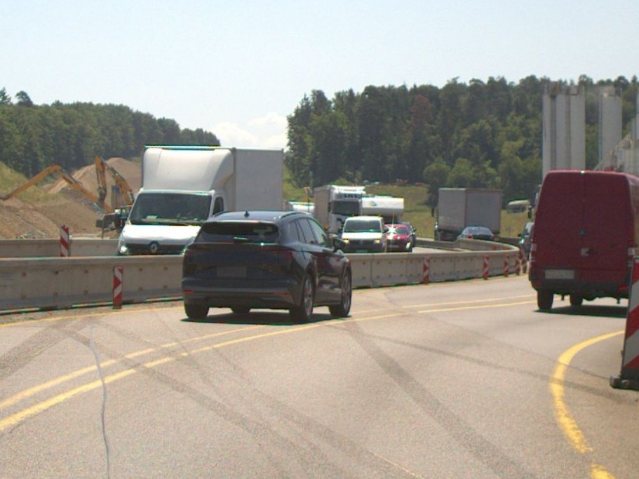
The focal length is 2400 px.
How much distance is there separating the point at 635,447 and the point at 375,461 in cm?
225

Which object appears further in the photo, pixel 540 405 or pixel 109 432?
pixel 540 405

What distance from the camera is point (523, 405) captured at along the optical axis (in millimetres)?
20124

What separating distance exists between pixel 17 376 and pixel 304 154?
1377 inches

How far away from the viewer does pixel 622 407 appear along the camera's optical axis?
2035cm

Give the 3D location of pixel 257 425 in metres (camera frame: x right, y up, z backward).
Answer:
(-0.45, -1.35, -17.56)

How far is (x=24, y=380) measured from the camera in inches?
828

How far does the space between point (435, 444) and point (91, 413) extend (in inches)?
116

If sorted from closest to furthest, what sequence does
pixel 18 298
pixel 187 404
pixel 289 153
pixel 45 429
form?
1. pixel 45 429
2. pixel 187 404
3. pixel 18 298
4. pixel 289 153

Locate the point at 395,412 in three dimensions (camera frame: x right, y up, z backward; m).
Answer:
(0.60, -1.35, -18.85)

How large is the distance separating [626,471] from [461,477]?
1.21 metres

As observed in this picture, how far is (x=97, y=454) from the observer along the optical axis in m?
15.1

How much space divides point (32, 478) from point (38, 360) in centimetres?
1080

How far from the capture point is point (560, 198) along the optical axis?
44.3m

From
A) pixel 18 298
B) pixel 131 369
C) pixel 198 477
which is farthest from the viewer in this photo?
pixel 18 298

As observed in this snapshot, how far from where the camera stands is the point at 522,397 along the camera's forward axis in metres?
20.8

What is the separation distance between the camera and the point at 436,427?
17.8 meters

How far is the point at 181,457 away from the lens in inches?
596

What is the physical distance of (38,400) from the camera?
1926cm

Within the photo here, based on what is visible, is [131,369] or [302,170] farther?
[302,170]

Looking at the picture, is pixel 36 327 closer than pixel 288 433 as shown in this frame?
No

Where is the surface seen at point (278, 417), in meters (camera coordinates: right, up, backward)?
(-0.31, -1.35, -18.30)

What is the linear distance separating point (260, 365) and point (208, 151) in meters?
29.9
